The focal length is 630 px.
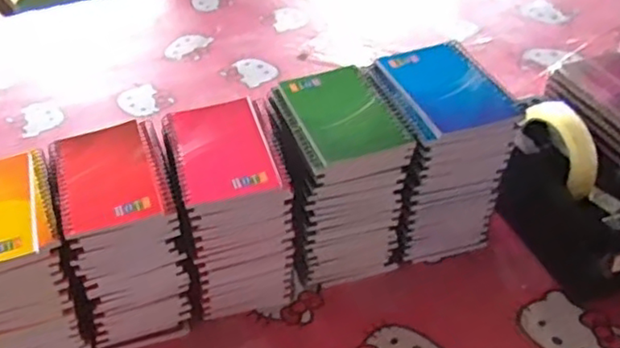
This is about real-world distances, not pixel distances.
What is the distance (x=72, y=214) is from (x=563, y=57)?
2.393 feet

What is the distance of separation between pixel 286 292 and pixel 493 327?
7.59 inches

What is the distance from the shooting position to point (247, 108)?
1.957 ft

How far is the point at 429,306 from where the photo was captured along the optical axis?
619 mm

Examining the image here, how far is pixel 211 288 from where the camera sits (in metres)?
0.572

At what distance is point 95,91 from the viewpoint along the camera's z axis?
35.75 inches

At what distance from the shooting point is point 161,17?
3.482 feet

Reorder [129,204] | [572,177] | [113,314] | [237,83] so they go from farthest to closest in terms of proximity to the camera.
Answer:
[237,83], [572,177], [113,314], [129,204]

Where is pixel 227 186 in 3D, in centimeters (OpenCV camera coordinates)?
(-7.0, 1.1, 51.7)

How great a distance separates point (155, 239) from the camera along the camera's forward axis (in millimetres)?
512

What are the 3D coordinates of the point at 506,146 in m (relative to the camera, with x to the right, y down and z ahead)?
(0.173, -0.024, 0.599)

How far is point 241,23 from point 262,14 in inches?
1.92

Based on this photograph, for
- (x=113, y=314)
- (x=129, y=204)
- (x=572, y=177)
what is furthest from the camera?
(x=572, y=177)

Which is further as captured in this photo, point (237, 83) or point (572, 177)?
point (237, 83)

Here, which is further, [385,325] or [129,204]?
[385,325]

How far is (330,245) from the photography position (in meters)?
0.599

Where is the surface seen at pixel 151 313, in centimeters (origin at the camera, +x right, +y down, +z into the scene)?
(-14.8, 13.1, 56.7)

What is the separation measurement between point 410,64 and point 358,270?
0.684 ft

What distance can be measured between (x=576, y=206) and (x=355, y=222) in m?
0.196

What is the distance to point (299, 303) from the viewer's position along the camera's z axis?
2.033ft

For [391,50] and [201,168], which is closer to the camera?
[201,168]

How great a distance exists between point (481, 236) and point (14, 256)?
0.449 metres

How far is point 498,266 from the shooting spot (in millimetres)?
658
